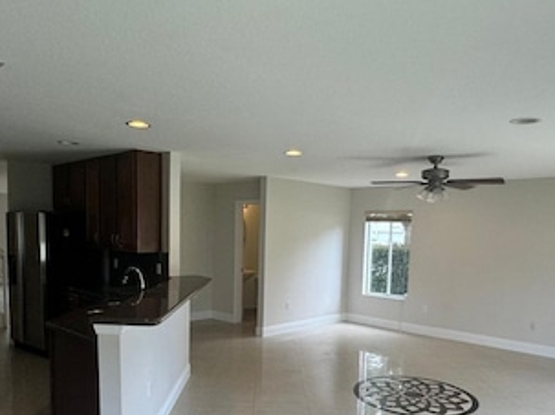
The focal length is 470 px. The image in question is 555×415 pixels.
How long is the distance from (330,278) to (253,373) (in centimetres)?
319

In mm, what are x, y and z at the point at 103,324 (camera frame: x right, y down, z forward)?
(-992, 681, 2612)

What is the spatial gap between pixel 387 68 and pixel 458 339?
564cm

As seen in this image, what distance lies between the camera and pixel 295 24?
189 cm

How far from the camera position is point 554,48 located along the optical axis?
6.73ft

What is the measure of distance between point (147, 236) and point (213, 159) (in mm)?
1099

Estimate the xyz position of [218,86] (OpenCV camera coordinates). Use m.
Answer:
(-0.32, -0.62, 2.67)

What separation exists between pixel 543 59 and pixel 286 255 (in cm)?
524

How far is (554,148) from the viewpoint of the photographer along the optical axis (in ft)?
13.8

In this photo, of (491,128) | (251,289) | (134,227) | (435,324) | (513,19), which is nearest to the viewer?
(513,19)

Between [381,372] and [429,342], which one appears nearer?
[381,372]

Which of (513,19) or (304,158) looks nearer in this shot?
(513,19)

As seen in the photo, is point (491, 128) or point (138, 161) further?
point (138, 161)

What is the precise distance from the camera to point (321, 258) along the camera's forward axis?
772 cm

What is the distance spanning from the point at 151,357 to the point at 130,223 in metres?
1.79

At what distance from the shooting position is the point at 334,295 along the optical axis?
8002mm

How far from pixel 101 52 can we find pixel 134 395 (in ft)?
6.51

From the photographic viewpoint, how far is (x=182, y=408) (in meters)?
3.91

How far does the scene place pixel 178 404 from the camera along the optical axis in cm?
400

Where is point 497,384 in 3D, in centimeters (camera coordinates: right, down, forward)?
(234, 192, 482)

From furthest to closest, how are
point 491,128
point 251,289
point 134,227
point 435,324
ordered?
point 251,289
point 435,324
point 134,227
point 491,128

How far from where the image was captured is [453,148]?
4300 mm

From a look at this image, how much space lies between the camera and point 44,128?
3.84 metres
